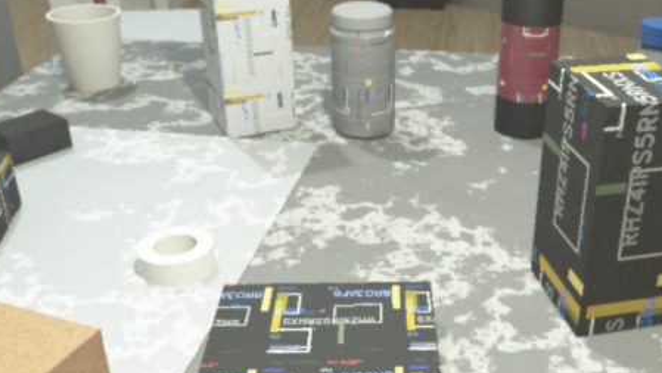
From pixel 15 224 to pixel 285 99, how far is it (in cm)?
27.9

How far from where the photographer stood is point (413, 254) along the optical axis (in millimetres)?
618

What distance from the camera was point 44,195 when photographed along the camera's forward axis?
2.379 ft

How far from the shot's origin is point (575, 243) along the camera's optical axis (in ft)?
1.645

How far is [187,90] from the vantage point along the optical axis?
95.7 centimetres

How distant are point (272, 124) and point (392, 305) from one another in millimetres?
364

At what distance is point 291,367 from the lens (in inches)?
18.17

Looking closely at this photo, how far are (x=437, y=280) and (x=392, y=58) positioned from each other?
0.935 ft

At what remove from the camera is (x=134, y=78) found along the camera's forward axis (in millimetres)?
997

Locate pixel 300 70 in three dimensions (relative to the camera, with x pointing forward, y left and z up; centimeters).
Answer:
(101.5, 3.6, 14.3)

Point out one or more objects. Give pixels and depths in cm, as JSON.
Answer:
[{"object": "jar", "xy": [363, 70], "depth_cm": 77.8}, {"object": "block", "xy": [30, 136], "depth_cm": 78.0}]

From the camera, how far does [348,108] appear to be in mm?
800

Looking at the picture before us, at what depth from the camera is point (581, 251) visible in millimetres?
493

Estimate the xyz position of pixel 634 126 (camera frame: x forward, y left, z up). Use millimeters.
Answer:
(449, -175, 35)
